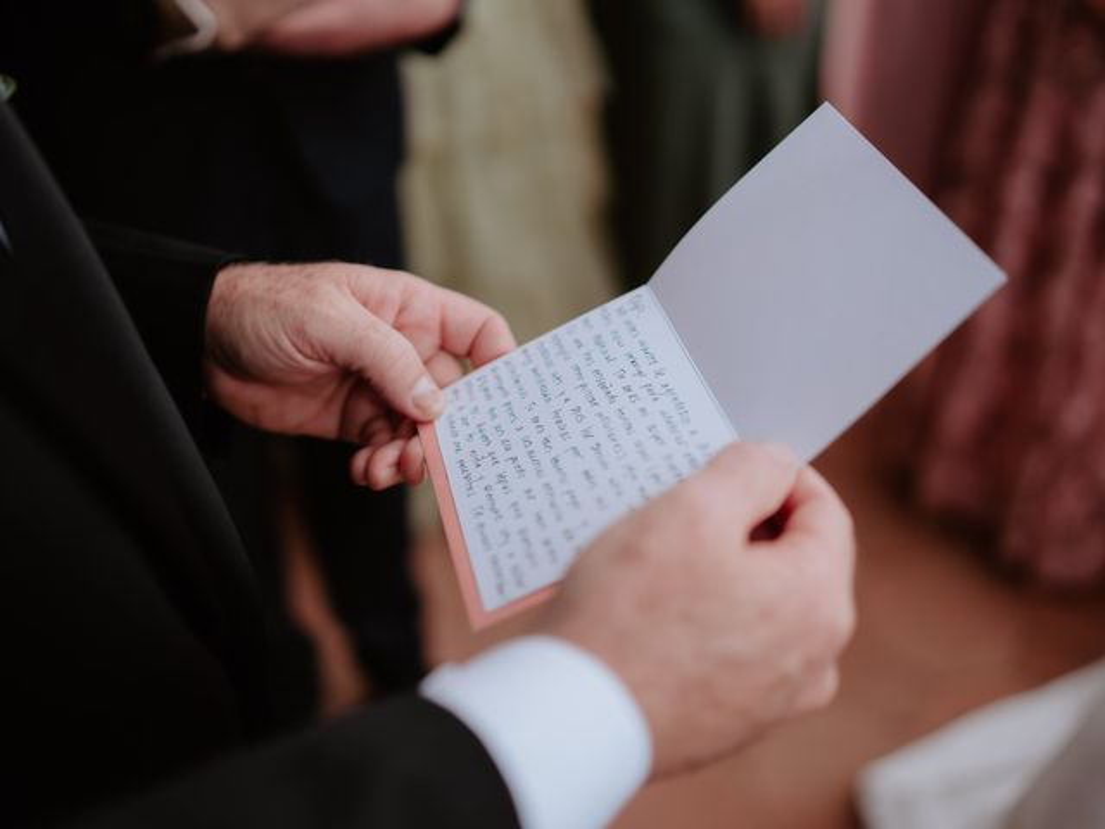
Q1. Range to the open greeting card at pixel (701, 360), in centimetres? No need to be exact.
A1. 55

